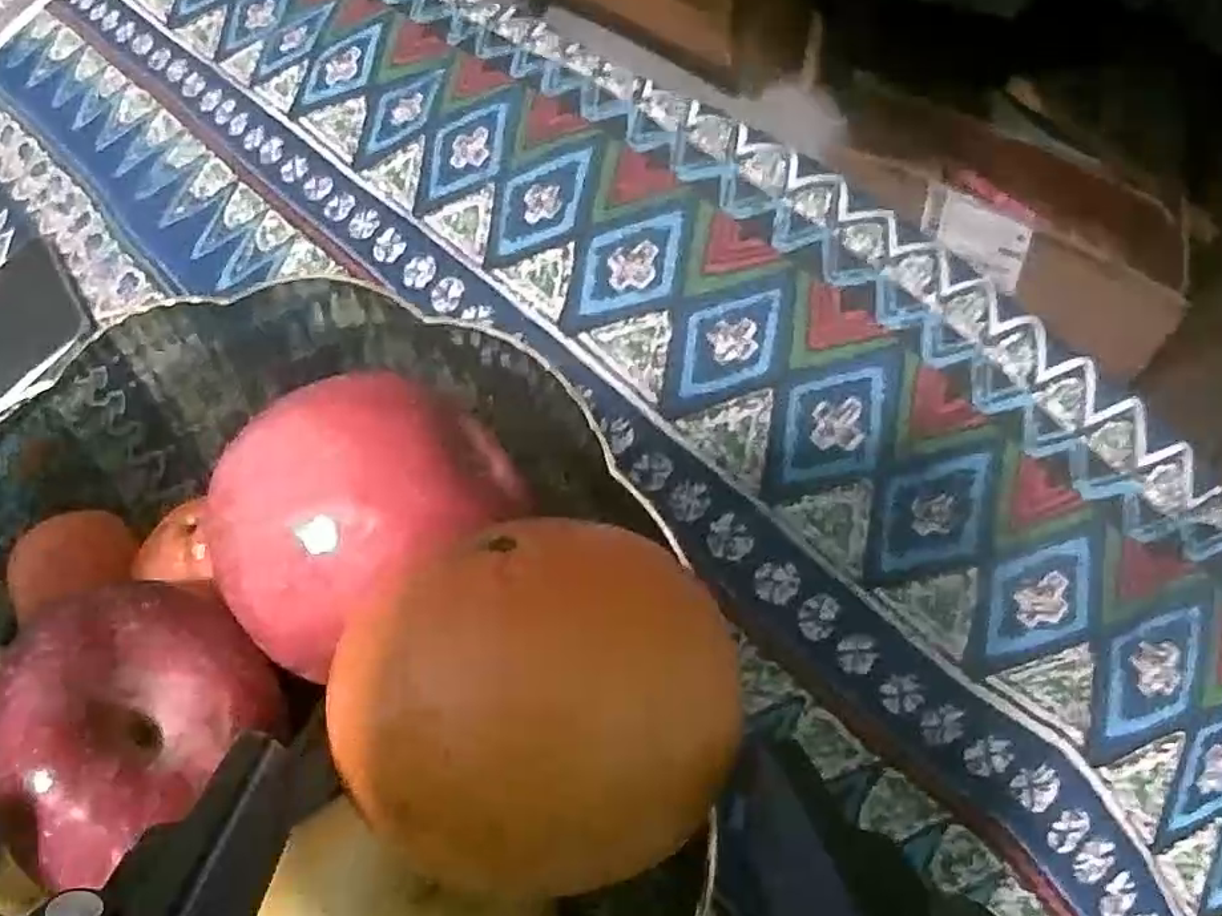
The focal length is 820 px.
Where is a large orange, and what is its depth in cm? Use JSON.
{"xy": [533, 702], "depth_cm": 10.7}
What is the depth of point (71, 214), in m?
0.29
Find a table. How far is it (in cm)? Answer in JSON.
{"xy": [1012, 428], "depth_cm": 18.4}
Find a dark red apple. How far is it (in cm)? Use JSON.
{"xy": [122, 723], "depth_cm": 14.3}
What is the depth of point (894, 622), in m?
0.18
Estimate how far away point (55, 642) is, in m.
0.15
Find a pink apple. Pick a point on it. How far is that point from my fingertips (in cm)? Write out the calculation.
Where the fingertips would meet: at (520, 771), depth: about 12.9 cm
Pink apple: at (350, 536), depth: about 15.6 cm
Ahead = object depth - fingertip depth = 15.6 - 12.9 = 2.7 cm
Right of the fingertips: about -3.2 cm
Down from the fingertips: about -3.8 cm
Total distance = sqrt(ahead^2 + right^2 + down^2) = sqrt(2.7^2 + (-3.2)^2 + (-3.8)^2) = 5.7 cm
